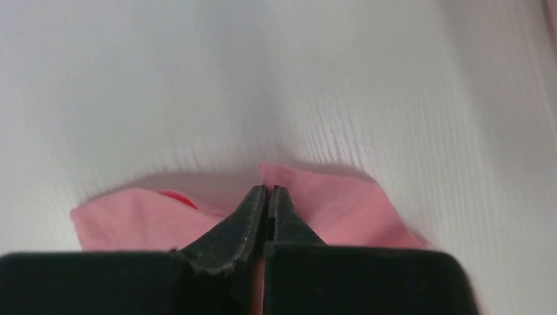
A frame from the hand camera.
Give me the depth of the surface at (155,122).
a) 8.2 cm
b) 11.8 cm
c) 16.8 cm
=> c
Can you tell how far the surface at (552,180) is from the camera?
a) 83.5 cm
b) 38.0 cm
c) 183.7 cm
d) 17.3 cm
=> d
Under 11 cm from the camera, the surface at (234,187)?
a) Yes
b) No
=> b
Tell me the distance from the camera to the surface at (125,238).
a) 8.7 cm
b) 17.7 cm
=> b
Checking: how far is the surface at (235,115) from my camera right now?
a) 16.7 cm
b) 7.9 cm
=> a
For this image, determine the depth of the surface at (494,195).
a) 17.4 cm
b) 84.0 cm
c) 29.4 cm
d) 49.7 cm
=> a
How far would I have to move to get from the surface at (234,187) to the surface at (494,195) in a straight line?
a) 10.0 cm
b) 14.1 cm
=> b
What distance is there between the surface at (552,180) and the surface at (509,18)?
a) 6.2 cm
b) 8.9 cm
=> b
